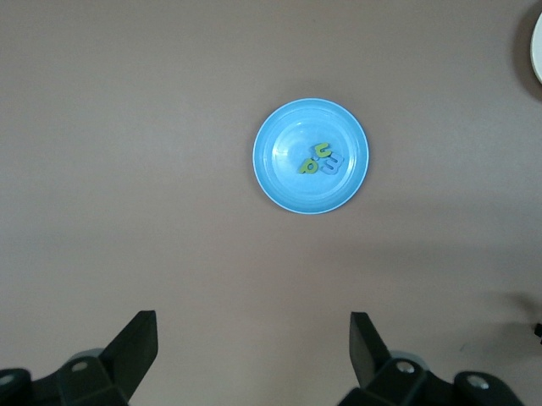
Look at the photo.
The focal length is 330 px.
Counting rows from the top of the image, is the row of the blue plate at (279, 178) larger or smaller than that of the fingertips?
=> smaller
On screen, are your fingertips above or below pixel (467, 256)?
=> below
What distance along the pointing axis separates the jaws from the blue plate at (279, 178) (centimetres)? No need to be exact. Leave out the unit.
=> 44
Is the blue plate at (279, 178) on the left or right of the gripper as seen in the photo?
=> right
